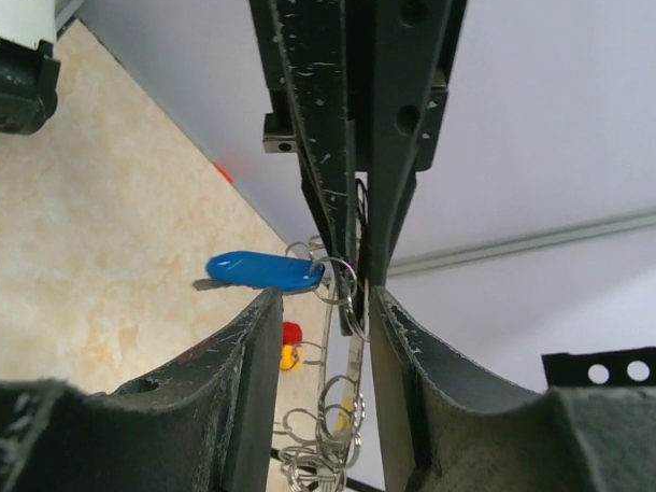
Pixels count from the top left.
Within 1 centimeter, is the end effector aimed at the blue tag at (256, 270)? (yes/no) no
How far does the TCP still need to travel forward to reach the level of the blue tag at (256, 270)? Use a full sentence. Only counting the approach direction, the blue tag at (256, 270) is forward of the fingertip plane by 0.023 meters.
